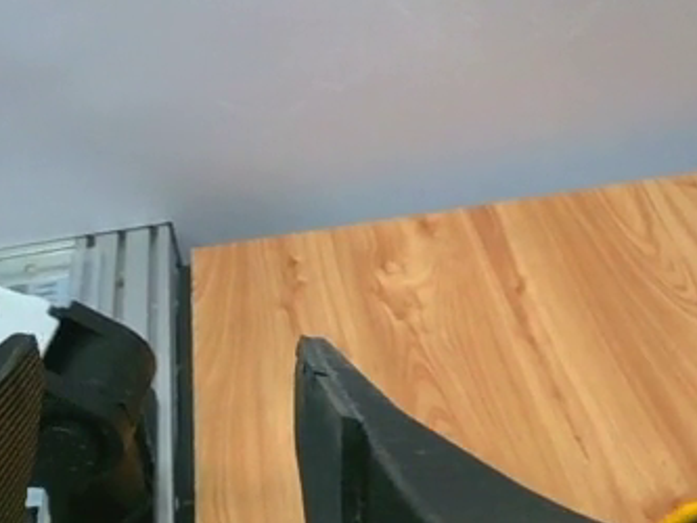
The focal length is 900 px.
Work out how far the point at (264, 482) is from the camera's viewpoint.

Approx. 59.3cm

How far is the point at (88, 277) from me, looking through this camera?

Approx. 77.2cm

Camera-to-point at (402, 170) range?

Approx. 82.0cm

